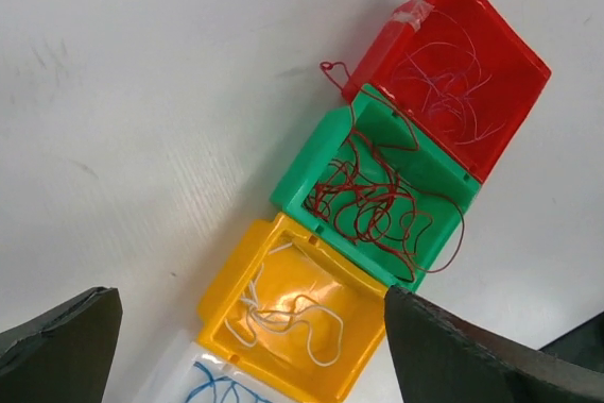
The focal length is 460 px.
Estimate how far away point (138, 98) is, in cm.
38.5
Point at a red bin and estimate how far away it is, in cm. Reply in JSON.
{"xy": [447, 63], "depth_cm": 41.8}
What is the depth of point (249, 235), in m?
0.41
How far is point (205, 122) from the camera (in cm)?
40.4
